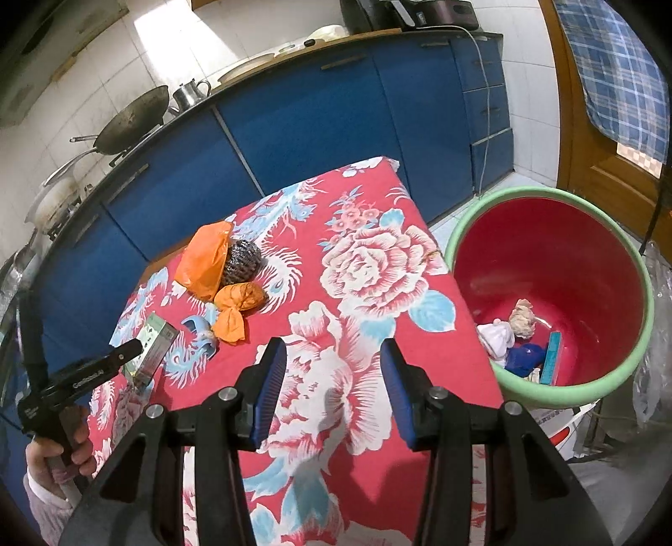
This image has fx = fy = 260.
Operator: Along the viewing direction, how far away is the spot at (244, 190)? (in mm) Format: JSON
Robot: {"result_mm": 632}
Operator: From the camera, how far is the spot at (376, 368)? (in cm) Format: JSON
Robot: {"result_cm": 16.6}
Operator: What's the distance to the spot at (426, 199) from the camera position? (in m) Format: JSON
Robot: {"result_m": 0.939}
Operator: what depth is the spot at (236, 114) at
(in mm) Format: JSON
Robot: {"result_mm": 508}
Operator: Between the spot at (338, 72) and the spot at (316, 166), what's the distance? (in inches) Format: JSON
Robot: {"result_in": 11.5}
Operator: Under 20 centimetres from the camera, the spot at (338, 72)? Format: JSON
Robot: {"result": false}
